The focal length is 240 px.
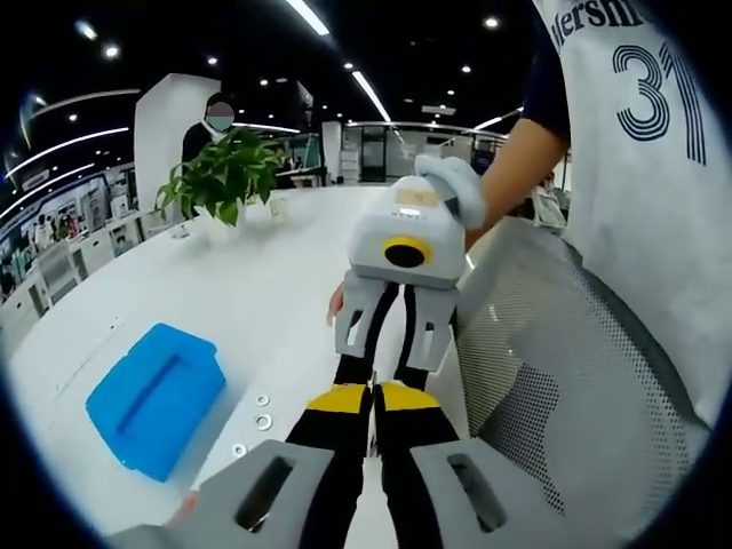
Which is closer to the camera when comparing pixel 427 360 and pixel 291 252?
pixel 427 360

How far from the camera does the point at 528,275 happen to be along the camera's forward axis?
0.808ft

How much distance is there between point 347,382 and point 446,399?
122 millimetres

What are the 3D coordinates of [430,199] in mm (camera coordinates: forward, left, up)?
(130, -35, 44)

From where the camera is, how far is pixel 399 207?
126 millimetres

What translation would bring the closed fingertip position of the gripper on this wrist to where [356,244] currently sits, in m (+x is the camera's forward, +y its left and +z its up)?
(0.029, 0.011, 0.078)

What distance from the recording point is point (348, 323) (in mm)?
170

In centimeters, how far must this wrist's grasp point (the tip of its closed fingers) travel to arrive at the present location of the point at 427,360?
5.0

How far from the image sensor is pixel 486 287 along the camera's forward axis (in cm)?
31.2

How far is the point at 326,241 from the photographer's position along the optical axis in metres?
0.620

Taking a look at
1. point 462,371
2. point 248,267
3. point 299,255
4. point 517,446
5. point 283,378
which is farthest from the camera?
point 299,255

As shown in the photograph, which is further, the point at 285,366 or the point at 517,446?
the point at 285,366

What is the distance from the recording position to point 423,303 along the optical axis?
16.9 cm

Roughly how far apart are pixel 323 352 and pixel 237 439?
0.146 meters

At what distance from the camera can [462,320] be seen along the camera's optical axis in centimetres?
33.4

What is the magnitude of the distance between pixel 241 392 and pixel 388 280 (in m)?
0.197

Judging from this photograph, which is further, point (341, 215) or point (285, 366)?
point (341, 215)

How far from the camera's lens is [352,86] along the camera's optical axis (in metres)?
3.640

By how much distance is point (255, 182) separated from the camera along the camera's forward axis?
57.1 centimetres

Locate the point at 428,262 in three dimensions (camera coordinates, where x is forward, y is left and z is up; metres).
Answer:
(0.139, -0.035, 0.008)

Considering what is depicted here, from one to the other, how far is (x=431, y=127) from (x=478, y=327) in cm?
618.1

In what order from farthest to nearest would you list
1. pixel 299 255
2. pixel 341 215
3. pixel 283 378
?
1. pixel 341 215
2. pixel 299 255
3. pixel 283 378

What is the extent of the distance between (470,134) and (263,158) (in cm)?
611.1

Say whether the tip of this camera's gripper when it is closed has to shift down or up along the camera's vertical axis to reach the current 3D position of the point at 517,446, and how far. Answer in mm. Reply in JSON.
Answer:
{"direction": "down", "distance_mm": 101}

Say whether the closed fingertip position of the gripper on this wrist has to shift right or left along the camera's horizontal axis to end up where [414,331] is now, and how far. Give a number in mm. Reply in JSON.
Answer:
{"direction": "right", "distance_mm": 28}

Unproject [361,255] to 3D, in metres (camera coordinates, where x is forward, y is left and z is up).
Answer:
(0.151, 0.005, 0.013)

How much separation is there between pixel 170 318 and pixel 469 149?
21.055ft
